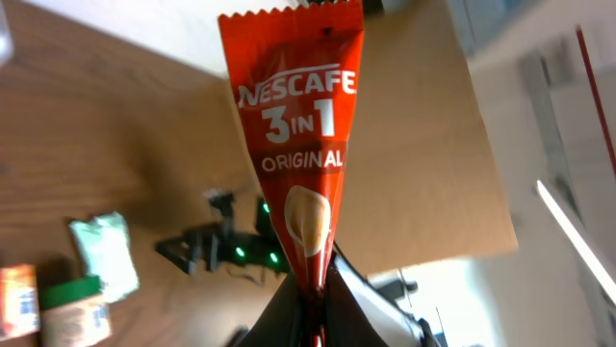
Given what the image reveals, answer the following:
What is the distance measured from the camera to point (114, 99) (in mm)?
613

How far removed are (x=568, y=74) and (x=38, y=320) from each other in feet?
12.516

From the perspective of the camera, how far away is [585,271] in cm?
303.0

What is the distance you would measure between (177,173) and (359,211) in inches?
22.82

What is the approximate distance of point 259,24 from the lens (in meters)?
0.085

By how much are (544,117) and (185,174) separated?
11.399 feet

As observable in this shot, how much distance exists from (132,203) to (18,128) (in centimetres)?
20.7

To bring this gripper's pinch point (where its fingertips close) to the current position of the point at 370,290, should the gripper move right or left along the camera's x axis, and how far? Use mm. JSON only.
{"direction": "right", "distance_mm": 100}

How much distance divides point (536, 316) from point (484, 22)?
114.81 inches

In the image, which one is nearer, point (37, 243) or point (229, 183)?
point (37, 243)

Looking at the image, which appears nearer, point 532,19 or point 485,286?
point 532,19

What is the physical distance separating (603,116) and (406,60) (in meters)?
2.945

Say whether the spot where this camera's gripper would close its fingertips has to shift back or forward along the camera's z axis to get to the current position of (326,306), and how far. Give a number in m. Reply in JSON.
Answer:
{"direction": "back", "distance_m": 0.024}

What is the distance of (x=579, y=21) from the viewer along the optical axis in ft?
7.938

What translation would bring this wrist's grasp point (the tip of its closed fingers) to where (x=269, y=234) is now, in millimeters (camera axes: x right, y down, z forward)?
(-66, 68, 429)

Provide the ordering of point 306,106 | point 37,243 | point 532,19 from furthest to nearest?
point 532,19 → point 37,243 → point 306,106

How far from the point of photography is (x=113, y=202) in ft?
1.791

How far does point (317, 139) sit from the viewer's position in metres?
0.082

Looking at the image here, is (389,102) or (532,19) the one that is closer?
(389,102)

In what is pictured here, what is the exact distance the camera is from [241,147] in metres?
1.119

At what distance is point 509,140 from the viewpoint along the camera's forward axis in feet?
10.194

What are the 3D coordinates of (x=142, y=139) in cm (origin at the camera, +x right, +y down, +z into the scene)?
(-35.6, -7.3, 66.1)

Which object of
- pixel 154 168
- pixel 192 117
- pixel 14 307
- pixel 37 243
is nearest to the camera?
pixel 14 307

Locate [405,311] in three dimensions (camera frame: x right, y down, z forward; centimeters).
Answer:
(16.4, 23.7, 53.6)

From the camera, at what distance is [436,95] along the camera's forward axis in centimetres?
97.1

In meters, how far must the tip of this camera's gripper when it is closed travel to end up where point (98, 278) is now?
0.446

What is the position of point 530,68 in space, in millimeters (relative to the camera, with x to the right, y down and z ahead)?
(2146, -1020, 3013)
